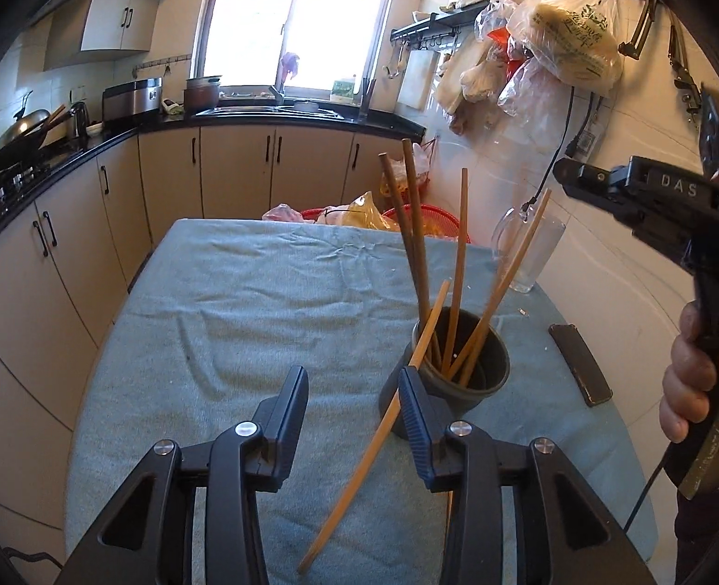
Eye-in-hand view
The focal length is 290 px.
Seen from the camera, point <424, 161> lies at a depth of 109.7 centimetres.
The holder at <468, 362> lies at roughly 21.0 centimetres from the camera.
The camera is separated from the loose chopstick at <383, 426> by 16.1 centimetres.
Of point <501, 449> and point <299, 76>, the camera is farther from point <299, 76>.
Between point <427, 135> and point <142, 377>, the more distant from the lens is point <427, 135>.
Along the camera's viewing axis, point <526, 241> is 18.9 centimetres out.
